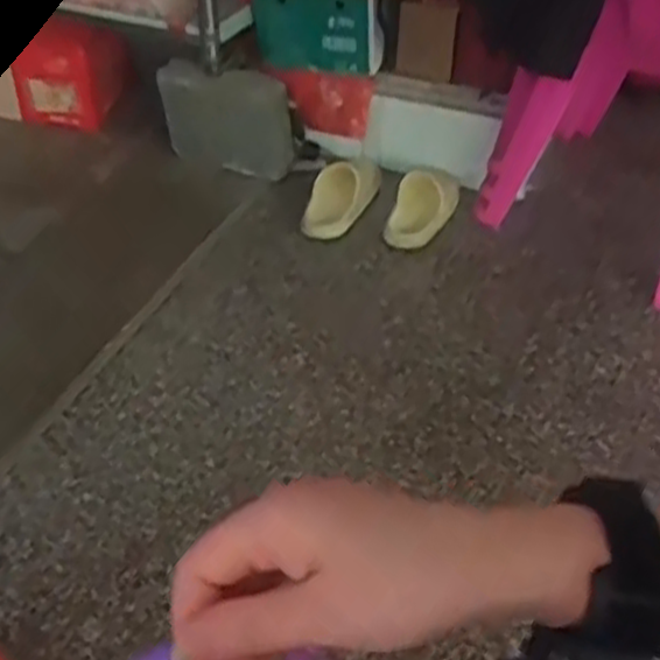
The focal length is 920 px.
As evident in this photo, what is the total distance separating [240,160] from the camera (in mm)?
1746

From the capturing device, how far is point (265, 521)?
31.2 centimetres

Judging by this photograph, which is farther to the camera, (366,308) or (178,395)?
(366,308)

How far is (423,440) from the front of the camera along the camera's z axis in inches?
52.09

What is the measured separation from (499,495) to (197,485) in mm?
427

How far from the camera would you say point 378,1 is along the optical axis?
1582mm

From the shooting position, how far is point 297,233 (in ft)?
5.531

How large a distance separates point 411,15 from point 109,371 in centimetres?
82.7

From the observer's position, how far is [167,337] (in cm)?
148.6

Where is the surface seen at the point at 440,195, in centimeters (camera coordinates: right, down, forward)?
(20.3, -24.7, 170.0)

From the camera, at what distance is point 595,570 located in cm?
30.5

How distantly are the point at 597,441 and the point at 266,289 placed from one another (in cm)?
60.5

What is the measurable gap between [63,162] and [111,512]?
26.86 inches

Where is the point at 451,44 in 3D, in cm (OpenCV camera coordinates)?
(21.9, -51.0, 167.0)

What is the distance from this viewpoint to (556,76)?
4.519ft

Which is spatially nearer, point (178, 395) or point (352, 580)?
point (352, 580)

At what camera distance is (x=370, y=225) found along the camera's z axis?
5.484 feet

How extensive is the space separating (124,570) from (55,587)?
8.5 cm

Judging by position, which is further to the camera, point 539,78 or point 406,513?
point 539,78

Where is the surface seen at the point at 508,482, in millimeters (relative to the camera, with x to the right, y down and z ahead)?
(258, 219, 1309)

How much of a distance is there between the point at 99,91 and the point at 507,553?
5.566 ft

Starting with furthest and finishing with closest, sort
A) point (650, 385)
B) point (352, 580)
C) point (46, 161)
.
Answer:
point (46, 161)
point (650, 385)
point (352, 580)

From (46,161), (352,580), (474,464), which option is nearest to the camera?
(352,580)
